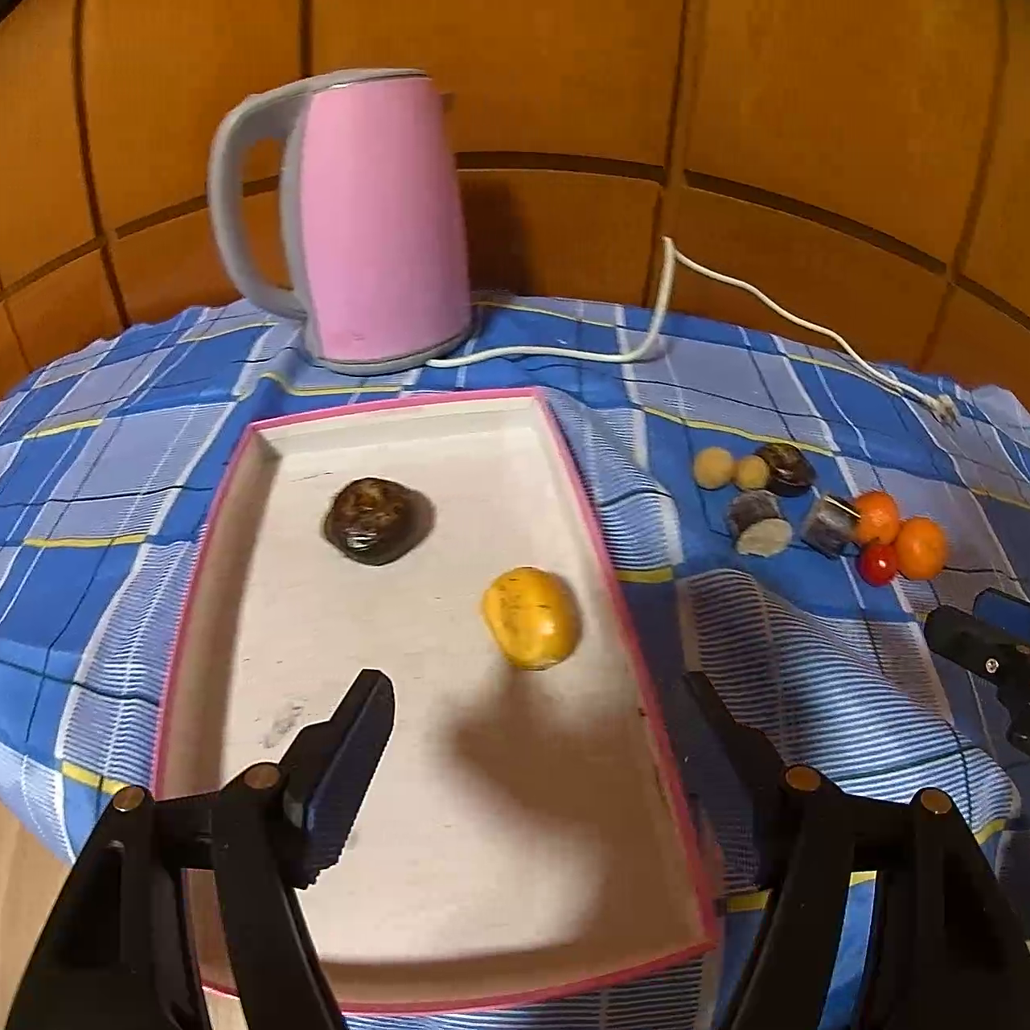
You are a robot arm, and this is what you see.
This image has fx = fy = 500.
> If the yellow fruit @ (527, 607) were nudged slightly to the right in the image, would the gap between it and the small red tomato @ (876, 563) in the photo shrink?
Yes.
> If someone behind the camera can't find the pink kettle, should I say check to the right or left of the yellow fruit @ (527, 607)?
Left.
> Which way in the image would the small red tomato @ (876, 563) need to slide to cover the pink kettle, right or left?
Left.
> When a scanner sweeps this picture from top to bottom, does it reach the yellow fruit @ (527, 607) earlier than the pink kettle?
No.
